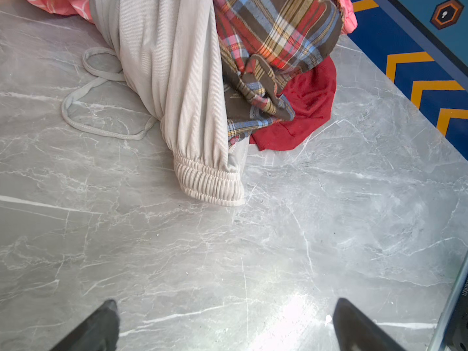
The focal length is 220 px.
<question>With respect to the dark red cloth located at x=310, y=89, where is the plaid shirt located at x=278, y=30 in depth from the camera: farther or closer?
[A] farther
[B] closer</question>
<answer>[B] closer</answer>
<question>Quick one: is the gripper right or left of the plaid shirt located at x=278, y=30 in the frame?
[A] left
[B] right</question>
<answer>[A] left</answer>
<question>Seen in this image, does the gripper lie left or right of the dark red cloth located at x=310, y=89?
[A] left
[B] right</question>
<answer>[A] left</answer>
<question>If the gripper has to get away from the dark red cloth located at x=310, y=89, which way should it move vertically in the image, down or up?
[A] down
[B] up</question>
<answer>[A] down</answer>
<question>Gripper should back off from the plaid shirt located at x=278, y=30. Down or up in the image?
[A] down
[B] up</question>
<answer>[A] down</answer>
